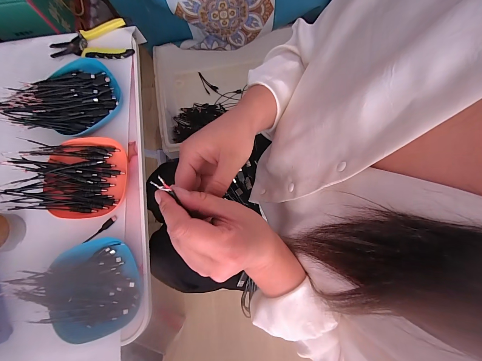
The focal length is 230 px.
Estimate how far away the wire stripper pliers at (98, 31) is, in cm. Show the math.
Edge pixels: (50, 48), (126, 23)
Actual span across the line of sight ~ 16.1 cm
Span in the image = sqrt((126 - 50)**2 + (48 - 23)**2) = 80 px
Distance from the camera = focal length * actual span / span in the image = 230 * 16.1 / 80 = 46.3 cm
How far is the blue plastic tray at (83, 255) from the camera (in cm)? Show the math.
Edge pixels: (96, 238), (95, 340)
Actual span across the line of sight ~ 15.8 cm
Span in the image = sqrt((96 - 95)**2 + (340 - 238)**2) = 102 px
Distance from the camera = focal length * actual span / span in the image = 230 * 15.8 / 102 = 35.6 cm
